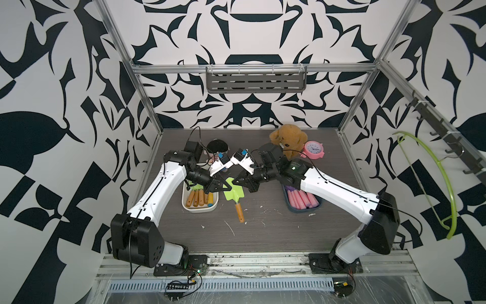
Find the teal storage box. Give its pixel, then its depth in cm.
(309, 209), 87.3 cm
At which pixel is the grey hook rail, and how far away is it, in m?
(476, 165), 0.514 m
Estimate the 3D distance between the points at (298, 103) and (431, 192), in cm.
71.5
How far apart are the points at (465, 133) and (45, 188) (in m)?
1.26
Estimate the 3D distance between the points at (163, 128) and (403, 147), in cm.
128.2
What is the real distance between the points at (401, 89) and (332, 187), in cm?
60.8
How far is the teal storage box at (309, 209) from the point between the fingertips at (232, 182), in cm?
40.2
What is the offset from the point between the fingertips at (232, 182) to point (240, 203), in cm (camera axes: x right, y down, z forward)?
2.7, 8.7, 2.9
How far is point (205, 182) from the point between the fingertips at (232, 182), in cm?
10.6
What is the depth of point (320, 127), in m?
1.27
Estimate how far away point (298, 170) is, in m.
0.55
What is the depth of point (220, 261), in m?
0.77
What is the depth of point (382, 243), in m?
0.43
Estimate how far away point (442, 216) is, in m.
0.63
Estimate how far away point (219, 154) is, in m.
0.67
